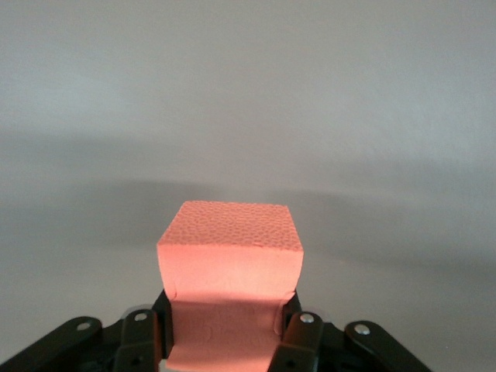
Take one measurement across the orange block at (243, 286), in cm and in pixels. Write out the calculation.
Actual size ≈ 5.6 cm
Edges: (164, 286), (295, 286)
Size in the image = 295 - 164 = 131 px
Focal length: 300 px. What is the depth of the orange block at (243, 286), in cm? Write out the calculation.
Distance from the camera = focal length * actual size / size in the image = 300 * 5.6 / 131 = 12.8 cm
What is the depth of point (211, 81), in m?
0.299
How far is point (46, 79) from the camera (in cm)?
29.9
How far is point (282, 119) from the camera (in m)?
0.305
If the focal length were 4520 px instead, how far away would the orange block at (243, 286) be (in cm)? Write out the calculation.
Distance from the camera = focal length * actual size / size in the image = 4520 * 5.6 / 131 = 193.2 cm
